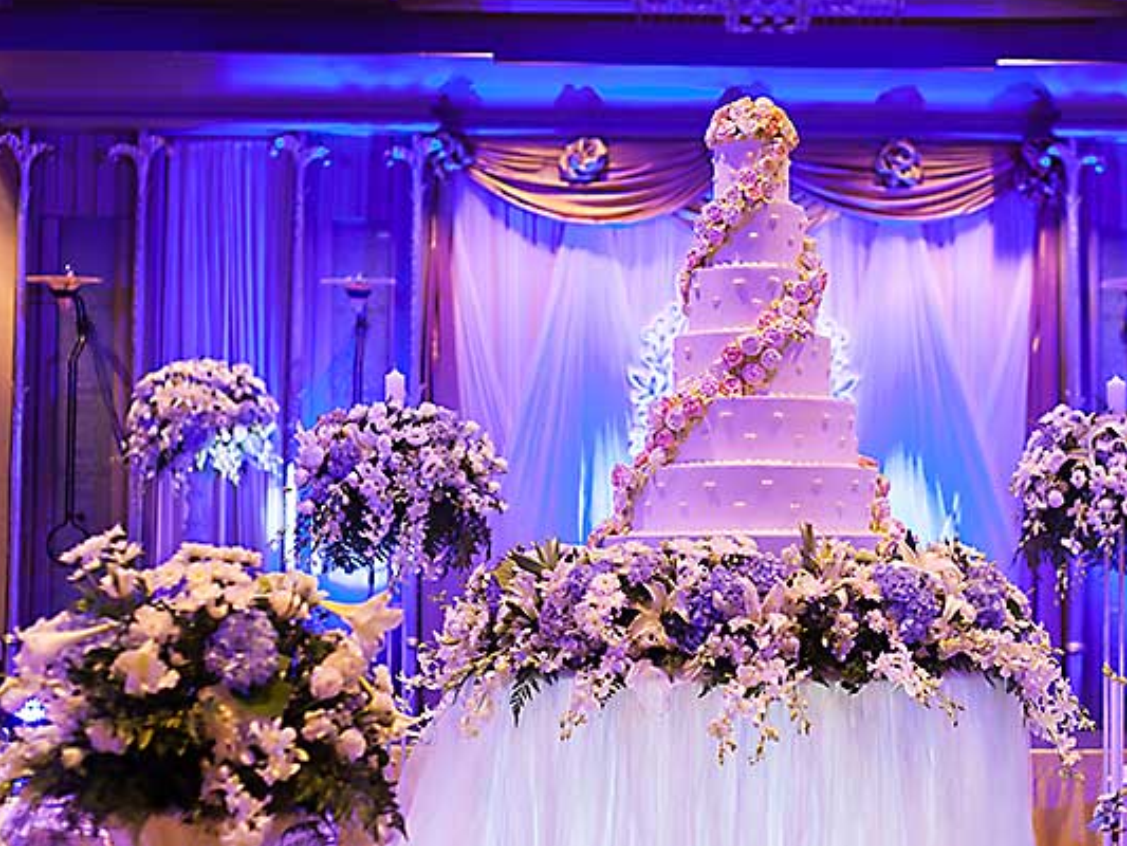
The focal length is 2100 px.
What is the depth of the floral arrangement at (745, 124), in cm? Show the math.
Opposite edges: (704, 134), (798, 137)
True span ≈ 36.2 cm
Span in the image = sqrt((798 - 704)^2 + (137 - 134)^2) = 94 px
Depth = focal length * true span / span in the image = 2100 * 36.2 / 94 = 808.7 cm
